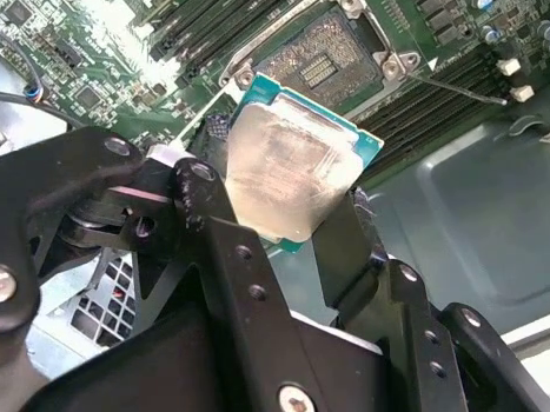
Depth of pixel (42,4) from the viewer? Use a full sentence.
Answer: Pixel (42,4) is at a depth of 250mm.
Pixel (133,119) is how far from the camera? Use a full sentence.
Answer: In this image, the depth of pixel (133,119) is roughly 291mm.
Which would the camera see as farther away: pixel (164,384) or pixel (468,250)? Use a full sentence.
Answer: Comparing pixel (468,250) and pixel (164,384), the more distant object is pixel (468,250).
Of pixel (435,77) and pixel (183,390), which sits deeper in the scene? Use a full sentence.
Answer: Measured from the camera, the farther of pixel (435,77) and pixel (183,390) is pixel (435,77).
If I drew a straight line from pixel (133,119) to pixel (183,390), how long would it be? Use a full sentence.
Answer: Pixel (133,119) and pixel (183,390) are 253mm apart.
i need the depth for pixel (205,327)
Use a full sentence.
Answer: The range from the camera to pixel (205,327) is 75mm.
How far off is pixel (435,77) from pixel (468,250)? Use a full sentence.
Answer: Taking depth into account, pixel (468,250) and pixel (435,77) are 106mm apart.
